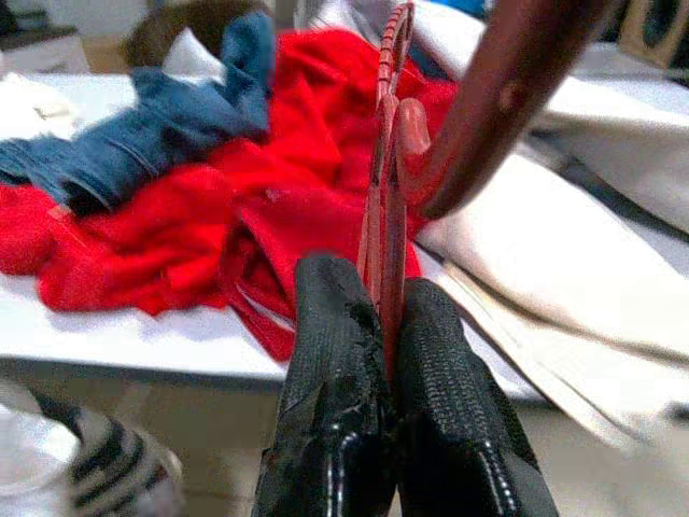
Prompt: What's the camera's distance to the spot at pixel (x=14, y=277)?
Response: Relative to the camera, the spot at pixel (x=14, y=277) sits at a depth of 30cm.

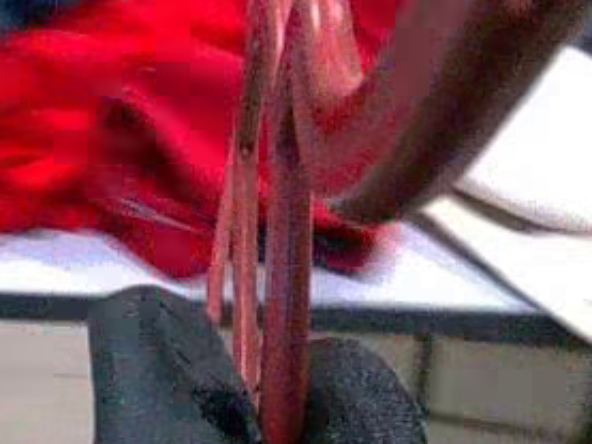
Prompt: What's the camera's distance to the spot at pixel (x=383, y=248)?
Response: Relative to the camera, the spot at pixel (x=383, y=248) sits at a depth of 34cm.

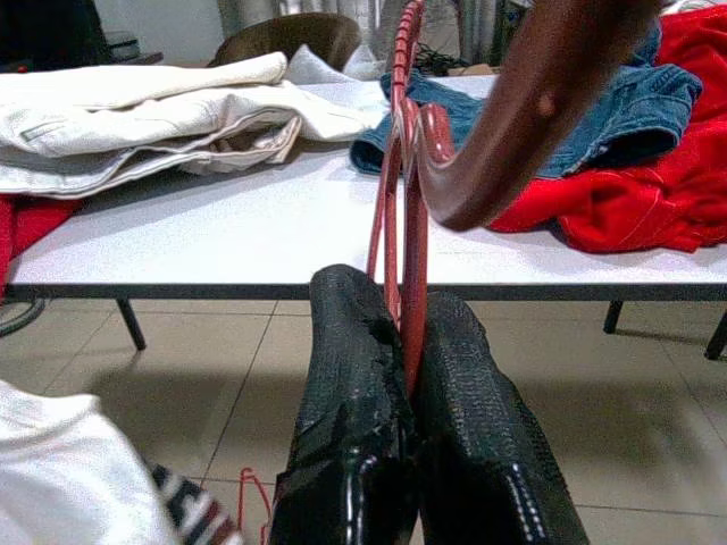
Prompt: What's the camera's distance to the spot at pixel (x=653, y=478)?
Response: Relative to the camera, the spot at pixel (x=653, y=478) sits at a depth of 88cm.

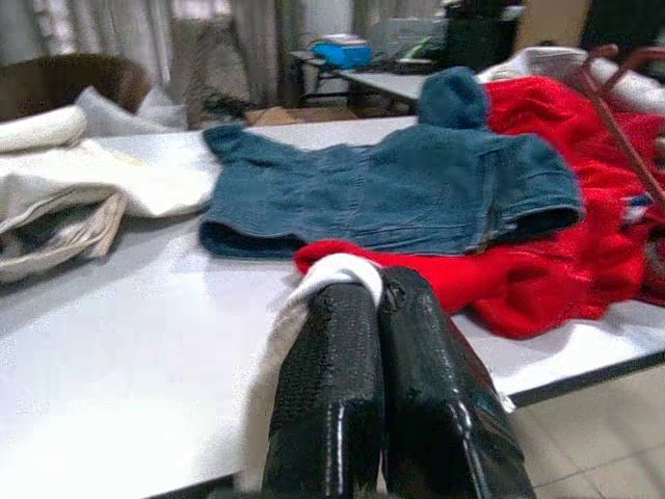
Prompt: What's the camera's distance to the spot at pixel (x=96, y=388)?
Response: Relative to the camera, the spot at pixel (x=96, y=388) sits at a depth of 24cm.

